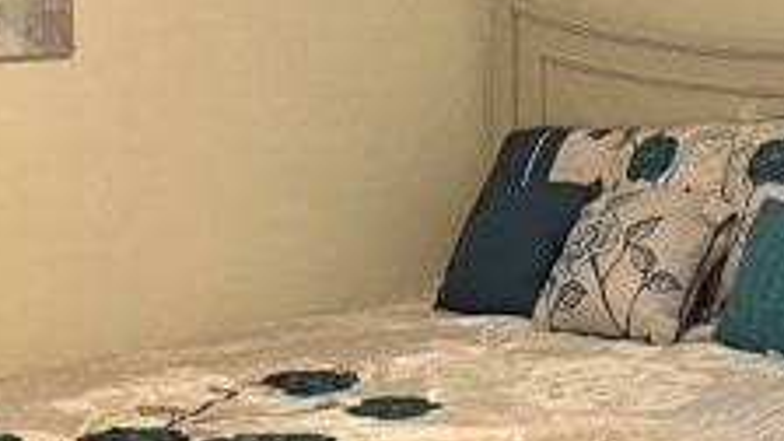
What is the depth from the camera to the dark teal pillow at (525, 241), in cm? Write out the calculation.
Opposite edges: (544, 179), (471, 317)
Actual size across the view ≈ 31.3 cm
Size in pixels = √((544 − 471)² + (317 − 179)²) = 156 px
Focal length ≈ 1990 px
Depth = focal length × actual size ÷ size in pixels = 1990 × 31.3 ÷ 156 = 399.3 cm
